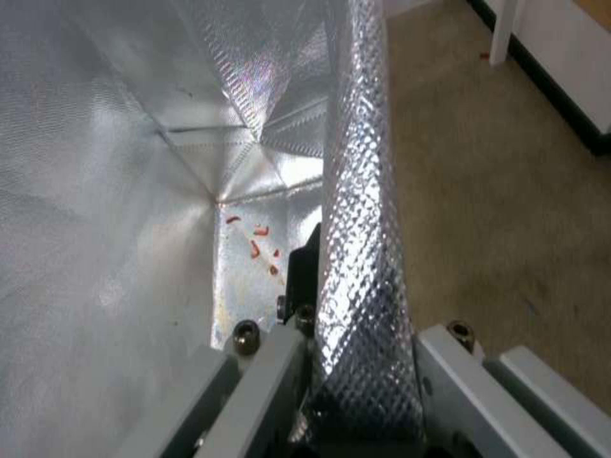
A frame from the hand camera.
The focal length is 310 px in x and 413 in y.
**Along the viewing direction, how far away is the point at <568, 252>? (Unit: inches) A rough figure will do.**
32

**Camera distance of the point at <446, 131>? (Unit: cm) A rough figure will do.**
108

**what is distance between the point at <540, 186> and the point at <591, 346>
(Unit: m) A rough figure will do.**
0.37

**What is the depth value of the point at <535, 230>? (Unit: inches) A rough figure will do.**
34

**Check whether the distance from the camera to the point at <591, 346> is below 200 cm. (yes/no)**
yes

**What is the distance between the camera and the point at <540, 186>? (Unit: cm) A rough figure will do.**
91

